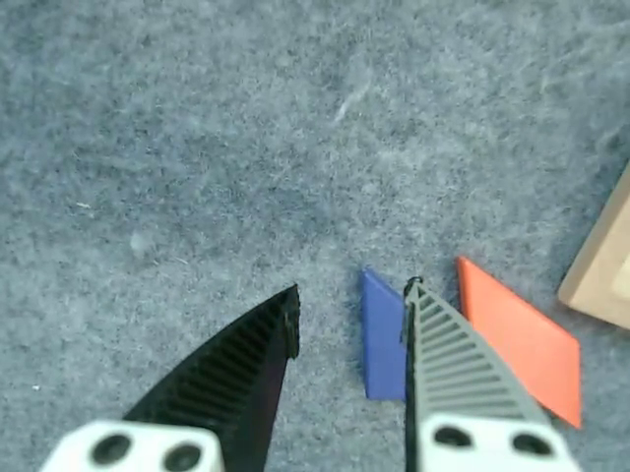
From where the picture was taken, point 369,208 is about 15cm away.
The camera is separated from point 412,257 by 15cm.
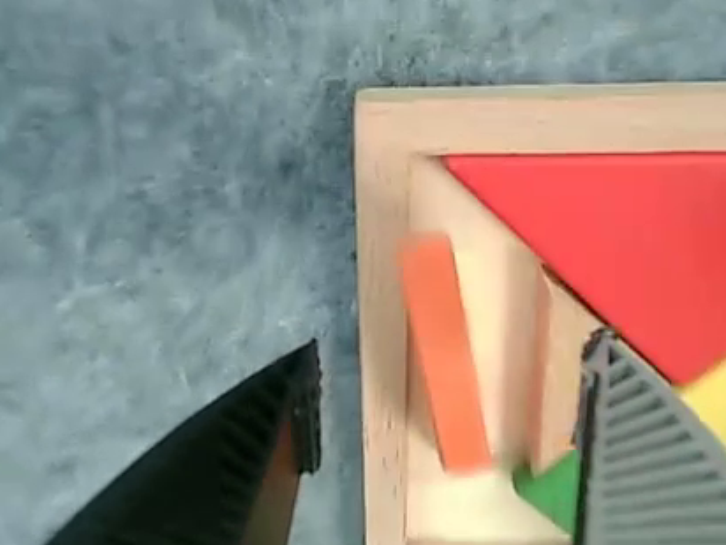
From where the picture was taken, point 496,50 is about 13cm away.
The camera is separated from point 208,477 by 10cm.
